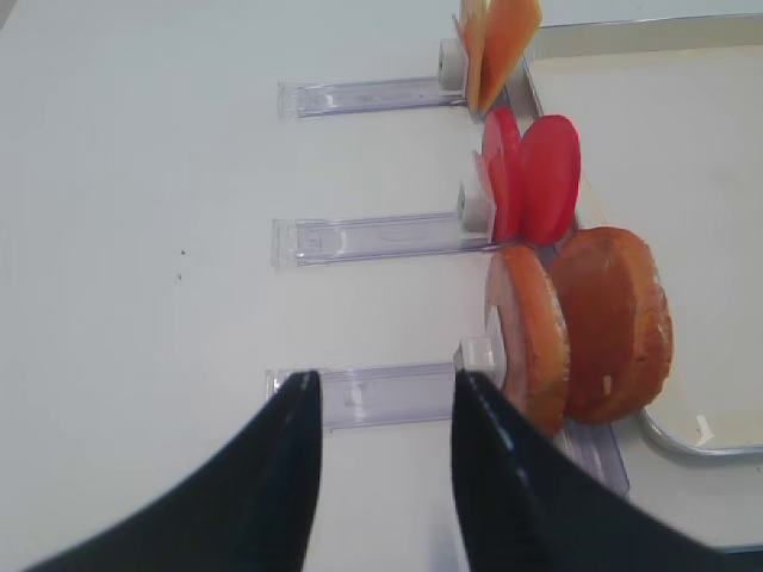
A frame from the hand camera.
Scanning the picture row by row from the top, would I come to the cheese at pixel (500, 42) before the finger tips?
yes
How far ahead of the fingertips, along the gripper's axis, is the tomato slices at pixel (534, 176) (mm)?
about 241 millimeters
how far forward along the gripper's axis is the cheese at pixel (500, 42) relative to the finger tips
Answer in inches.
about 13.7 inches
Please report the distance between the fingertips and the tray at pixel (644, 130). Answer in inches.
about 15.7 inches
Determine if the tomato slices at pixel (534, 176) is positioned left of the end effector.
no
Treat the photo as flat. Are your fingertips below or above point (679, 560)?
above
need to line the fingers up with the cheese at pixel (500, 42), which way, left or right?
right
